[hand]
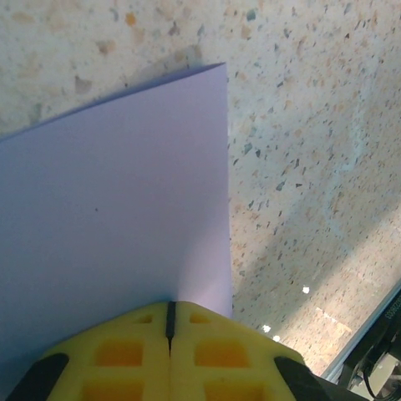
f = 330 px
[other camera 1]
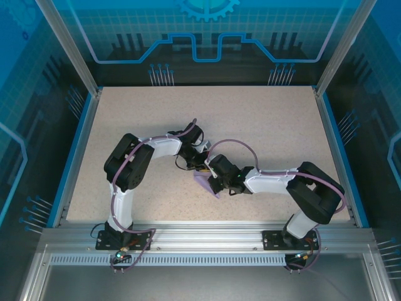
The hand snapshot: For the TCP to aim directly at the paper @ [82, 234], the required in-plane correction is 17 mm to the left and 38 mm up.
